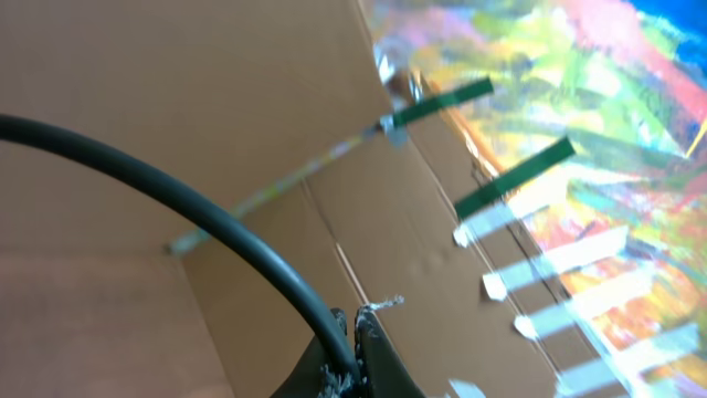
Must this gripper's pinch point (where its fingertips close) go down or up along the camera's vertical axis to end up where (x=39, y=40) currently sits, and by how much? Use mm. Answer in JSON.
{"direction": "up", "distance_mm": 202}

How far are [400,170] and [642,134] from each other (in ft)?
1.903

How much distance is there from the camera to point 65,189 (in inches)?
23.29

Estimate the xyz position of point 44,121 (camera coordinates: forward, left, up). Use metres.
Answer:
(0.461, 0.402, 0.102)

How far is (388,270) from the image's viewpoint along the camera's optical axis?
915 millimetres

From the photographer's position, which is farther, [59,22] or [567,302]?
[567,302]

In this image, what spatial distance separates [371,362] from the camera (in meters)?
0.065

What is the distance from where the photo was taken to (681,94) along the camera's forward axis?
84.1 centimetres

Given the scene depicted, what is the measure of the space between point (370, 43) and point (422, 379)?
755mm

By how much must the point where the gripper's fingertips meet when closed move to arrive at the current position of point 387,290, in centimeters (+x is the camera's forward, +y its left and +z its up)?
(81.2, -8.3, -19.4)

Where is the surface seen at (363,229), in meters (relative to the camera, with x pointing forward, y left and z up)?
(0.944, -0.025, -0.077)

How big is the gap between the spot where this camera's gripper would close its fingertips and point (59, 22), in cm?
46.8

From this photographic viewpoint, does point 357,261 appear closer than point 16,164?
No

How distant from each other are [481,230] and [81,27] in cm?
83.1

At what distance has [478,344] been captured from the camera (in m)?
0.845

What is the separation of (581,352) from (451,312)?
0.966 ft

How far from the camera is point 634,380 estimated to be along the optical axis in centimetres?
77.3

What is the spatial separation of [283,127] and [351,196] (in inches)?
11.49

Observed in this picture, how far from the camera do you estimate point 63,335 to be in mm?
648

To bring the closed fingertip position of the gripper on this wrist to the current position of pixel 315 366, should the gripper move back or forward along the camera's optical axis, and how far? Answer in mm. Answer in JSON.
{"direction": "back", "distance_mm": 32}

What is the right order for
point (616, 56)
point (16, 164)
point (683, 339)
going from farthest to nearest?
point (616, 56) > point (683, 339) > point (16, 164)

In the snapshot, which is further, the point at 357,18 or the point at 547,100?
the point at 547,100

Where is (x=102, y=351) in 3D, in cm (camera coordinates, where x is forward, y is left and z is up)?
(69.5, 49.4, -29.6)

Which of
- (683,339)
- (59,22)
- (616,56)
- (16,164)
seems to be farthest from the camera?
(616,56)

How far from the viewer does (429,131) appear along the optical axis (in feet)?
3.114

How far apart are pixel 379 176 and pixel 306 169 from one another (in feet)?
0.673

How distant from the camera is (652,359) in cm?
77.4
